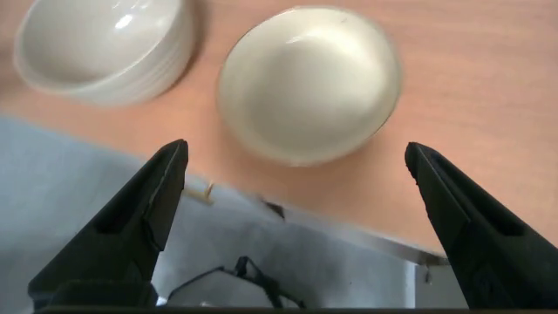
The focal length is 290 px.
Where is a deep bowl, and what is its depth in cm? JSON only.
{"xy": [99, 44], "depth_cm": 26.8}
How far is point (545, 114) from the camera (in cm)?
21.6
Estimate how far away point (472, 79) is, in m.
0.236
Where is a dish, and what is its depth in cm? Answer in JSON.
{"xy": [310, 83], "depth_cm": 25.3}
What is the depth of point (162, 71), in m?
0.231
